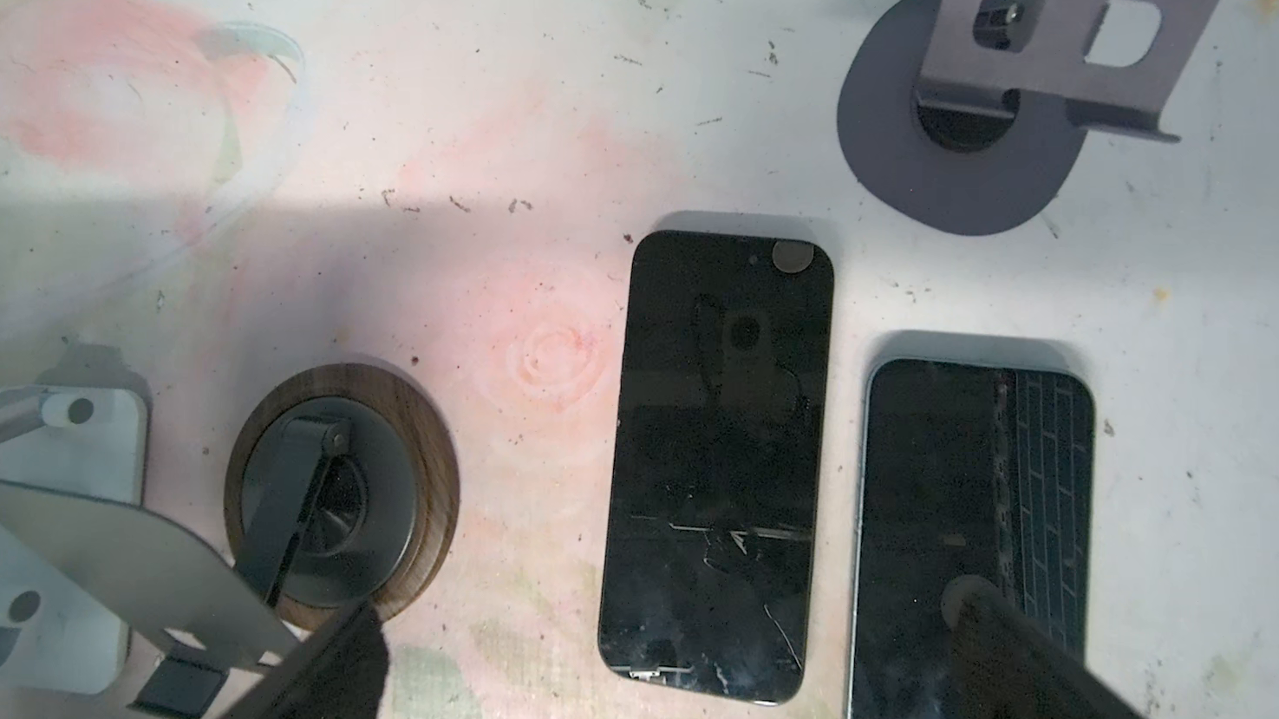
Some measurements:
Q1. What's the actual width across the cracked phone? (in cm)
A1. 7.2 cm

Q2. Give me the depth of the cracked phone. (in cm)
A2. 20.8 cm

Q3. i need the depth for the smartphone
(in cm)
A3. 19.5 cm

